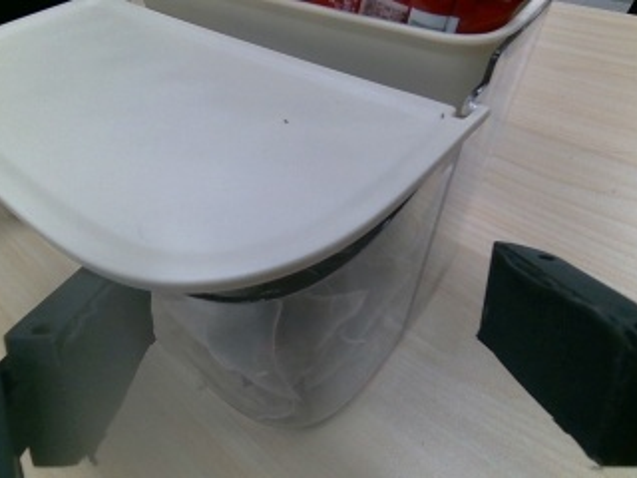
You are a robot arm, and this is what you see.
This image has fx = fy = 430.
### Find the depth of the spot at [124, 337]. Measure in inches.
3 inches

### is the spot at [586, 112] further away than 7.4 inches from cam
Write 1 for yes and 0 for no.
1

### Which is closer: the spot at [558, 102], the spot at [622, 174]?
The spot at [622, 174]

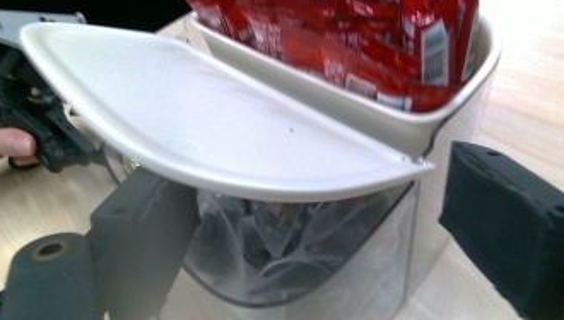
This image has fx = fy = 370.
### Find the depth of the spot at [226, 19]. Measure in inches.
7 inches

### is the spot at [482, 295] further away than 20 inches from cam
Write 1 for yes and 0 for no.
0

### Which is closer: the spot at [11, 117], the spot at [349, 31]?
The spot at [349, 31]

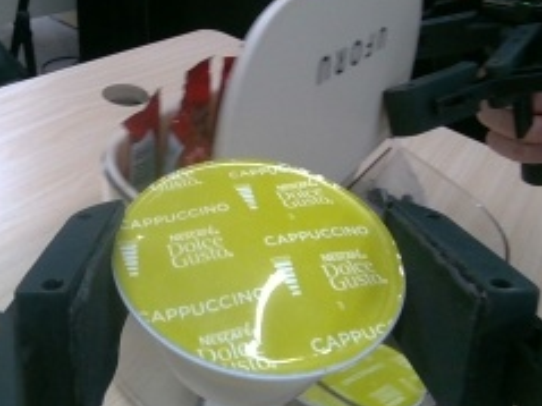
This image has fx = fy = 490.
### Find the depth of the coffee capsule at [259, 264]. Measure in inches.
3 inches

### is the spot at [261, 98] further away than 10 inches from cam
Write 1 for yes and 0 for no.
0

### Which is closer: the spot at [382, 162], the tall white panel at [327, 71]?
The tall white panel at [327, 71]

